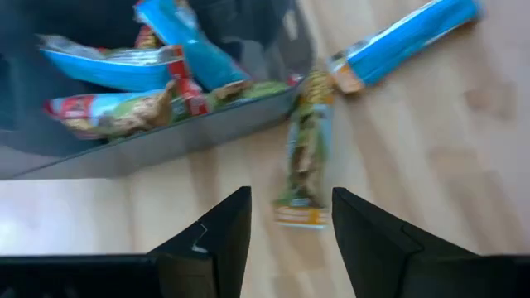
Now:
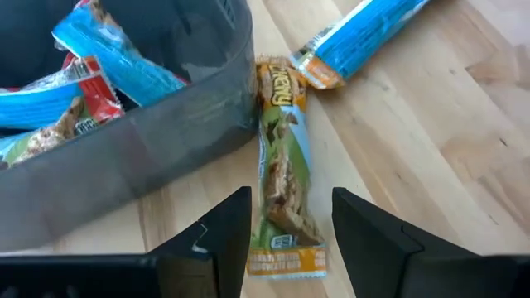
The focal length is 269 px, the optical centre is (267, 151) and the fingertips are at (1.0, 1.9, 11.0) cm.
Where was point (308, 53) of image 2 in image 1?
[342, 59]
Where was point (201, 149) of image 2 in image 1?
[249, 127]
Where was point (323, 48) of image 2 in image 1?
[355, 59]
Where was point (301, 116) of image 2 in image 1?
[328, 112]
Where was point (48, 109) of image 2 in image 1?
[141, 79]
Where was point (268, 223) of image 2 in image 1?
[292, 188]
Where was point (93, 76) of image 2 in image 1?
[177, 60]
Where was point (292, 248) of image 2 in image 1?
[305, 208]
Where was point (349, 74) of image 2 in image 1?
[371, 83]
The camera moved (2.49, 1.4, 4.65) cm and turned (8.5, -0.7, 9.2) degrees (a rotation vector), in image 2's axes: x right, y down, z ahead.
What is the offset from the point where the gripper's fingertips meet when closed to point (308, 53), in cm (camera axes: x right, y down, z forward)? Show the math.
Same point in image 1: (342, 59)
Lens distortion: small
Corrected for the turn = (342, 59) rotated by (-8.5, 0.7, -9.2) degrees = (330, 91)
Shift in y = 91 - 53 = 38 px
Pixels from centre = 91 - 151 = -60 px
Depth = (focal length × move down - pixels from centre × move ahead) / shift = (269 × 1.4 - (-60) × 4.65) / 38 = (376.6 - (-279)) / 38 = 655.6 / 38 = 17.3 cm
Right of the camera = (x - centre x) × depth / focal length = (308 - 267) × 17.3 / 269 = 2.6 cm
Down from the camera = (y - centre y) × depth / focal length = (53 - 151) × 17.3 / 269 = -6.3 cm
From the fingertips = (right, down, depth) - fingertips = (2.6, -6.3, 17.3) - (1.0, 1.9, 11.0) = (1.6, -8.2, 6.3) cm
Is that point where the fingertips would close? no
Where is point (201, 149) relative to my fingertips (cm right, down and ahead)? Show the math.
Same point in image 1: (249, 127)
Lens distortion: small
Corrected for the turn = (249, 127) rotated by (-8.5, 0.7, -9.2) degrees = (252, 170)
Shift in x = 252 - 201 = 51 px
Pixels from centre = 252 - 267 = -15 px
Depth = (focal length × move right - pixels from centre × move ahead) / shift = (269 × 2.49 - (-15) × 4.65) / 51 = (669.81 - (-69.75)) / 51 = 739.56 / 51 = 14.5 cm
Right of the camera = (x - centre x) × depth / focal length = (201 - 267) × 14.5 / 269 = -3.6 cm
Down from the camera = (y - centre y) × depth / focal length = (149 - 151) × 14.5 / 269 = -0.1 cm
From the fingertips = (right, down, depth) - fingertips = (-3.6, -0.1, 14.5) - (1.0, 1.9, 11.0) = (-4.6, -2.0, 3.5) cm
Is that point where the fingertips would close? no
